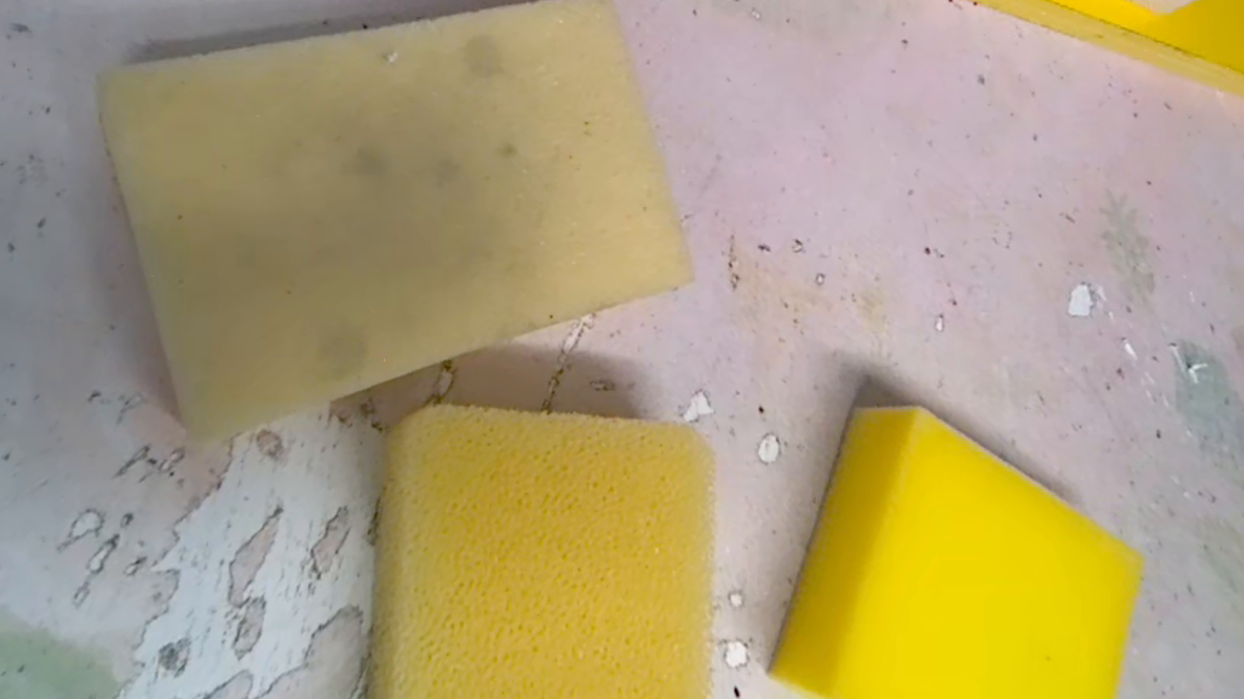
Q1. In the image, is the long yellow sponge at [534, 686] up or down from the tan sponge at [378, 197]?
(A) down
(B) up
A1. A

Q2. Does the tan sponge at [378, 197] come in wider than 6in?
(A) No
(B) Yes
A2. A

